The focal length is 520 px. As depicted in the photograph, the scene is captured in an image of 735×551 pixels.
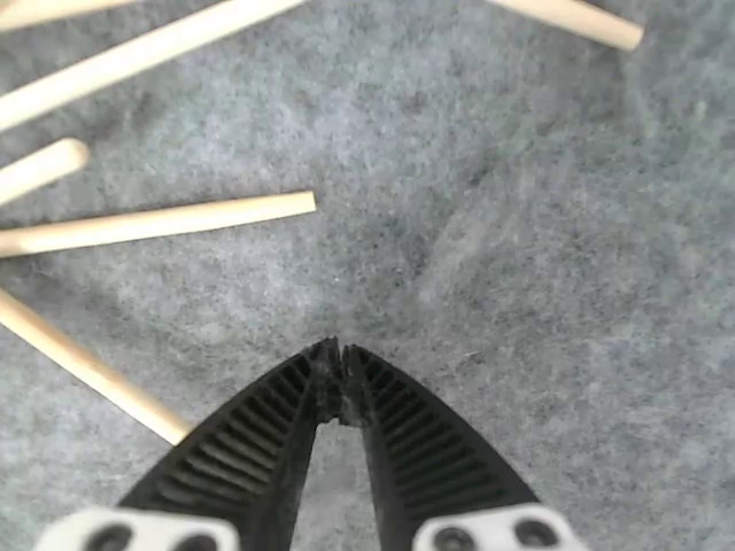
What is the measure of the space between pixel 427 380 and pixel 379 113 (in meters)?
0.064

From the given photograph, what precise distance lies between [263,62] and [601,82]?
0.236ft

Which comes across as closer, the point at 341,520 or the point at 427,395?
the point at 427,395

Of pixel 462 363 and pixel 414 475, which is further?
pixel 462 363

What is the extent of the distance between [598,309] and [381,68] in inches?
2.94

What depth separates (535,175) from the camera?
0.381 ft

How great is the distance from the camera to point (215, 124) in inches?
4.45

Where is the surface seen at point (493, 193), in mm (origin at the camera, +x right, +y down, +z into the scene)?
(26, -19, 117)

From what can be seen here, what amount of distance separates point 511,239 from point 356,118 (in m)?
0.044

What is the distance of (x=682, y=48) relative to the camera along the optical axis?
109 millimetres

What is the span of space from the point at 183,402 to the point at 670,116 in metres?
0.131

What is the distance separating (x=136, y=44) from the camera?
0.339 ft

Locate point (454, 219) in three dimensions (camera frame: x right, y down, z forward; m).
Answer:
(0.017, -0.013, 0.119)

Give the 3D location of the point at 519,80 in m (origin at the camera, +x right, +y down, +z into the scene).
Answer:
(0.030, -0.042, 0.111)

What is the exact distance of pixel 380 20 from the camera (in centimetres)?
10.8

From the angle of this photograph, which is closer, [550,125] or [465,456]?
[465,456]

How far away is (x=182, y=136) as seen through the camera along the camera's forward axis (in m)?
0.113

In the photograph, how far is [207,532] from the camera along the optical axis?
0.072 m

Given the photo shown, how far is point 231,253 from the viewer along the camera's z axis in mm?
121

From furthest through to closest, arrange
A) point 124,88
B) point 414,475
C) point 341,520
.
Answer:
point 341,520
point 124,88
point 414,475

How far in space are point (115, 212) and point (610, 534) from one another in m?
0.150

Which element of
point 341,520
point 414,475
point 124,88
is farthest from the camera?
point 341,520

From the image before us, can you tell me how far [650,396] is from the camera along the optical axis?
5.11 inches
